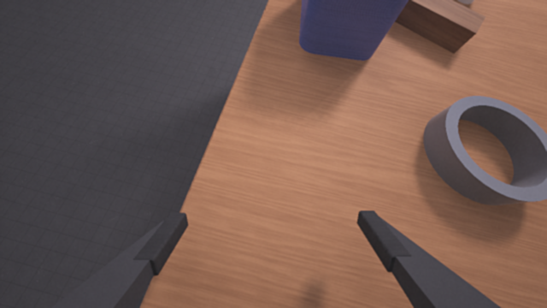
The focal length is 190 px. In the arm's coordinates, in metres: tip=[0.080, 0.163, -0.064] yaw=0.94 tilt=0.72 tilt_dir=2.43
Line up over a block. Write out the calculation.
Block: pixel (441, 21)
Where the gripper would land if lowered straight down: (270, 220)
Gap right in the picture ≈ 0.198 m
Gap up in the picture ≈ 0.216 m
Picture right, in the arm's axes = (cos(yaw), sin(yaw)) = (cos(0.94), sin(0.94)) = (0.590, 0.808)
Picture up, in the arm's axes = (-sin(yaw), cos(yaw)) = (-0.808, 0.590)
Move = gap right * picture right + gap up * picture up = 0.198 * (0.590, 0.808) + 0.216 * (-0.808, 0.590) = (-0.058, 0.287) m
Target = tip + move = (0.080, 0.163) + (-0.058, 0.287) = (0.022, 0.450) m
Distance to move = sqrt((-0.058)^2 + 0.287^2) = 0.293 m
Lined up before moving (within 0.02 m)? 0.293 >= 0.02, so no
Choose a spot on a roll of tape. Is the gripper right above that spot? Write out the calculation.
Roll of tape: pixel (509, 133)
Where the gripper would land if lowered straight down: (270, 220)
Gap right in the picture ≈ 0.228 m
Gap up in the picture ≈ 0.076 m
Picture right, in the arm's axes = (cos(yaw), sin(yaw)) = (cos(0.94), sin(0.94)) = (0.590, 0.808)
Picture up, in the arm's axes = (-sin(yaw), cos(yaw)) = (-0.808, 0.590)
Move = gap right * picture right + gap up * picture up = 0.228 * (0.590, 0.808) + 0.076 * (-0.808, 0.590) = (0.073, 0.229) m
Target = tip + move = (0.080, 0.163) + (0.073, 0.229) = (0.153, 0.392) m
Distance to move = sqrt(0.073^2 + 0.229^2) = 0.240 m
Lined up (within 0.02 m)? 0.240 >= 0.02, so no
